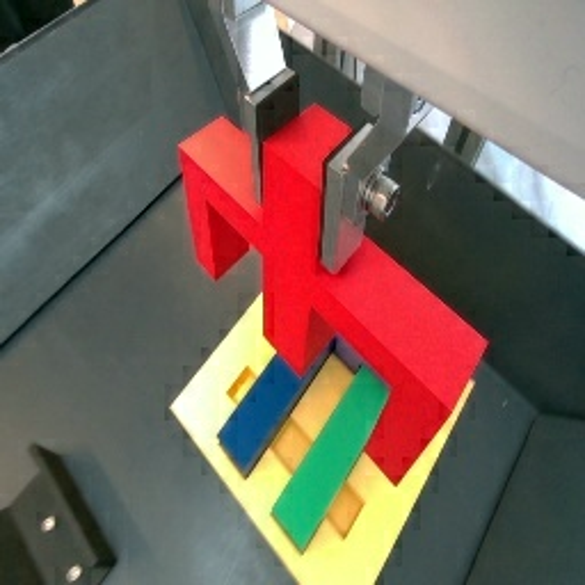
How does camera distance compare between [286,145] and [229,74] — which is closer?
[286,145]

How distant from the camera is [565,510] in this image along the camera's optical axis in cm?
34.1

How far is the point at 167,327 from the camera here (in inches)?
18.30

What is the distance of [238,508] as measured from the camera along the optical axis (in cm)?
38.6

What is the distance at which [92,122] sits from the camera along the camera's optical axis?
0.49m

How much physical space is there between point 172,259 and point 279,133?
0.40 meters

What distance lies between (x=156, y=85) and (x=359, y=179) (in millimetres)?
516

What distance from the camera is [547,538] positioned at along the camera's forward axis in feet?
1.10

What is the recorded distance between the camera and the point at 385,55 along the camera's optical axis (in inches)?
2.89

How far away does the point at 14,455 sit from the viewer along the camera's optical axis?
1.337 feet

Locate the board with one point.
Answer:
(238, 389)

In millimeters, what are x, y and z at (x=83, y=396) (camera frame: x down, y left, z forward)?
(96, 248, 433)

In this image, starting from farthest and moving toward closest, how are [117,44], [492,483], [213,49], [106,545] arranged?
[213,49] > [117,44] > [492,483] > [106,545]

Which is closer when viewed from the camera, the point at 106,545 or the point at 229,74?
the point at 106,545

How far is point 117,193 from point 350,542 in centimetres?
45.2

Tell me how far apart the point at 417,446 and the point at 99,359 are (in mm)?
418

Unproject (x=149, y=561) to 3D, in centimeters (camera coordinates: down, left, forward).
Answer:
(21.1, 14.2, 36.8)

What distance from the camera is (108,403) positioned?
0.43 meters
